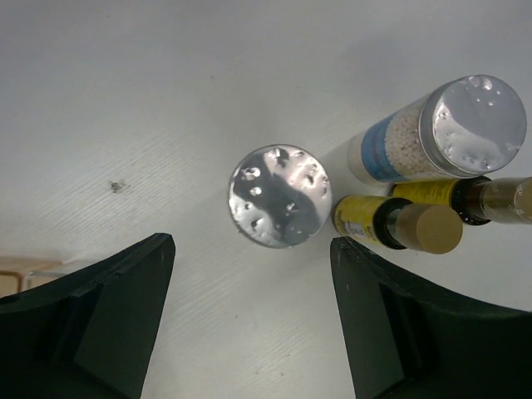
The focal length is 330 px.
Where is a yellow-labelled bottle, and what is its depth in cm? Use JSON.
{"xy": [396, 224], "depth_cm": 19.9}
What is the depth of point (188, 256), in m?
0.314
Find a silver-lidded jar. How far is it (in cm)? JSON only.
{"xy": [462, 132], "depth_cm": 17.8}
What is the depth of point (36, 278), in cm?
25.1
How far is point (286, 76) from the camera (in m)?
0.317
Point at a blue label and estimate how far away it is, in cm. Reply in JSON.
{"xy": [376, 161], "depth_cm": 25.7}
